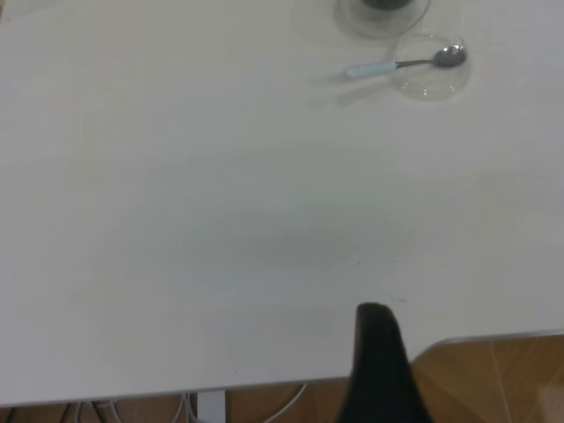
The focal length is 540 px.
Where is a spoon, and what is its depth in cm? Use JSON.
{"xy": [451, 56], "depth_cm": 58.1}
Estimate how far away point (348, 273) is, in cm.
48.8
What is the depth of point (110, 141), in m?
0.560
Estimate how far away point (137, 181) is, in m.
0.540
